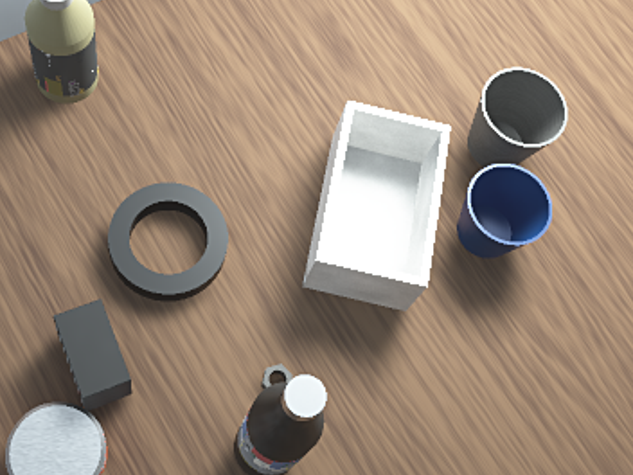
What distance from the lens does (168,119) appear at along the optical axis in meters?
1.001

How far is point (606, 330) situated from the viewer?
100.1 centimetres

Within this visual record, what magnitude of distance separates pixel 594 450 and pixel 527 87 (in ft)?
1.225

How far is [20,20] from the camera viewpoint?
112.0 centimetres

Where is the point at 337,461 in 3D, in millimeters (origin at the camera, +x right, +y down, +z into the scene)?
(19, 208, 906)

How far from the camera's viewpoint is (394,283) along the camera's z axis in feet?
2.968

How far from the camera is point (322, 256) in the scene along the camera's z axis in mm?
890

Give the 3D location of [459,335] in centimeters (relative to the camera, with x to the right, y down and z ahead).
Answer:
(14.3, 9.8, 97.1)

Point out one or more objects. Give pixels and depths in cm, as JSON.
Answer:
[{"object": "bottle", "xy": [62, 42], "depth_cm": 88.4}, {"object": "box", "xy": [92, 355], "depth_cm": 84.1}, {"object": "cup", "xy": [504, 211], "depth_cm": 101.9}]

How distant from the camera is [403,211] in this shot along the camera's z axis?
1.006 meters

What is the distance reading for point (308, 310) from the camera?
0.953 m

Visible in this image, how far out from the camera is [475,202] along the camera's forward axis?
3.320 ft

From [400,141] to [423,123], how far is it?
43 millimetres
